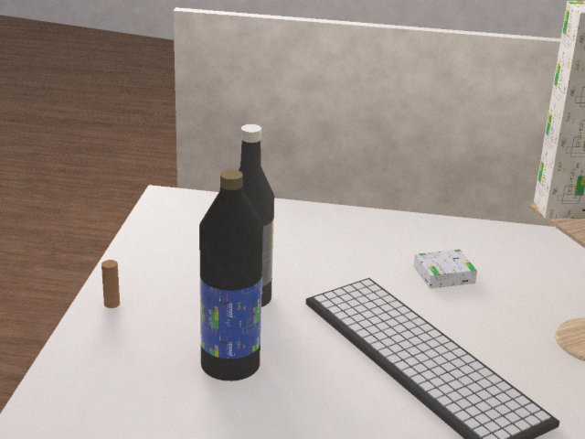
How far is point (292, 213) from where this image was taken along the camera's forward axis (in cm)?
191.2

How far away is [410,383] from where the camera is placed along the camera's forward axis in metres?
1.437

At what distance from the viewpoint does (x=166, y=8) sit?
5.526 meters

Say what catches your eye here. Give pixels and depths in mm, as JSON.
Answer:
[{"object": "keyboard", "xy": [430, 364], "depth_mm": 1474}, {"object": "box", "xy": [444, 269], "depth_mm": 1697}]

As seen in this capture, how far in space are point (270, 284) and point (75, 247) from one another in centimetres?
206.0

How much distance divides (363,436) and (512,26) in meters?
3.939

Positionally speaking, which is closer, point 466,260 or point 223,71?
point 466,260

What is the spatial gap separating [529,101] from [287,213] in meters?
0.569

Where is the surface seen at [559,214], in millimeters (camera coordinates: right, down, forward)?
(387, -7, 1449)

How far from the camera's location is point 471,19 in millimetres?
5006

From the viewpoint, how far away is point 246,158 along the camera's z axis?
151.6cm

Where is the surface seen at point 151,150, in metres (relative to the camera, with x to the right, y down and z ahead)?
(-0.606, -0.296, 4.290)

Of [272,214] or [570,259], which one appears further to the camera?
[570,259]

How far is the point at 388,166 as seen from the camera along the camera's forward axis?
7.145 ft

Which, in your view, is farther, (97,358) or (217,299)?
(97,358)

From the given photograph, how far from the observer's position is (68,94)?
15.822 feet

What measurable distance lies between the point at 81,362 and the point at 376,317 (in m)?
0.458

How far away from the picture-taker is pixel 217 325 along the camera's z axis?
1.408m
